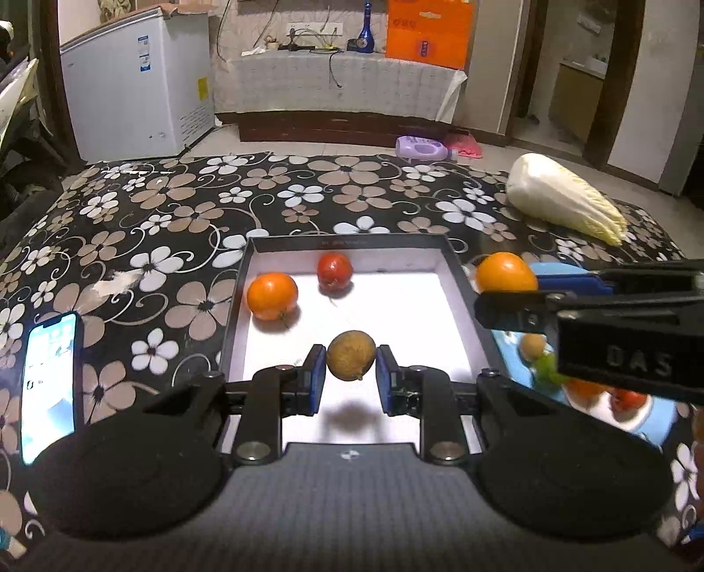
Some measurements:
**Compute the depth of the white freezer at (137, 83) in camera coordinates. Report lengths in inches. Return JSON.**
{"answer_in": 47.6}

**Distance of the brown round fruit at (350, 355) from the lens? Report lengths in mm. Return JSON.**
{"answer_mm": 146}

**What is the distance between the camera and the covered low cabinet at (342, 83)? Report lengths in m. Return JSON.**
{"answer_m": 1.460}

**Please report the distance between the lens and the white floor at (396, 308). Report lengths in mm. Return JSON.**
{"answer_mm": 274}

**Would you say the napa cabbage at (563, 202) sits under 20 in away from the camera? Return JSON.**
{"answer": true}

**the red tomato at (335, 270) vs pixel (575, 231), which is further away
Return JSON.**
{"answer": "pixel (575, 231)"}

